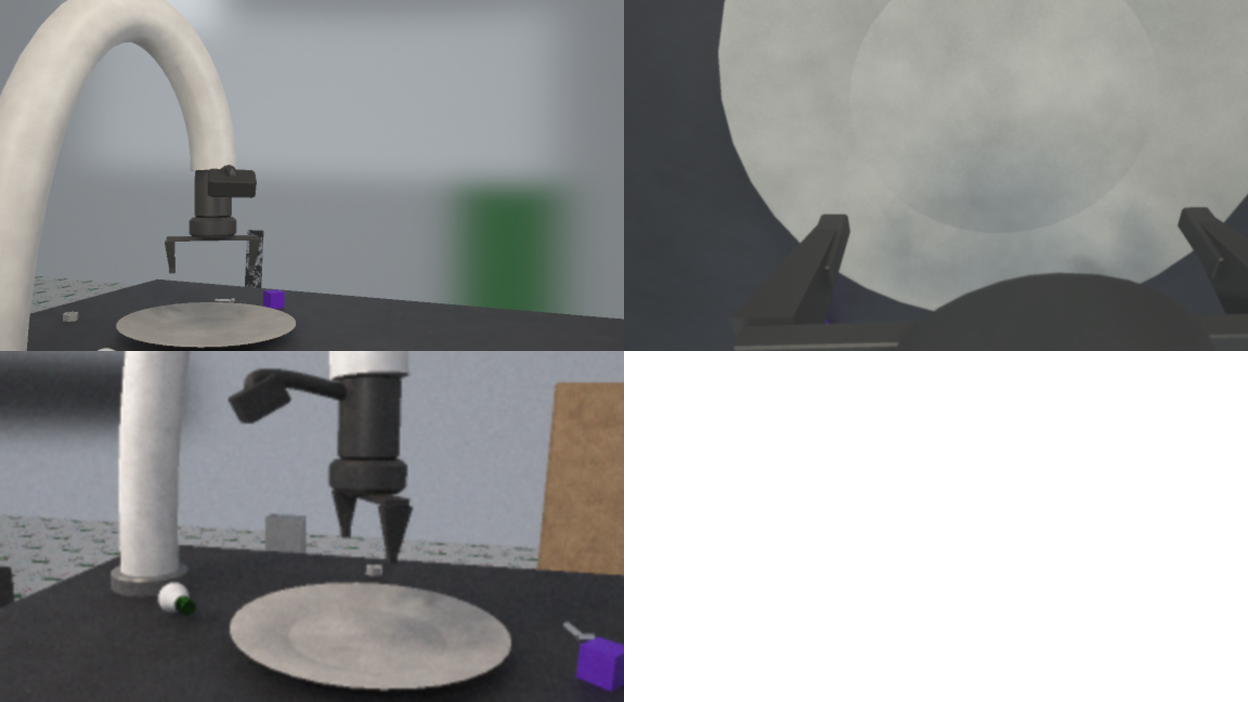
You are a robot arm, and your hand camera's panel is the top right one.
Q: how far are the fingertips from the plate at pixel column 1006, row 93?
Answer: 84 mm
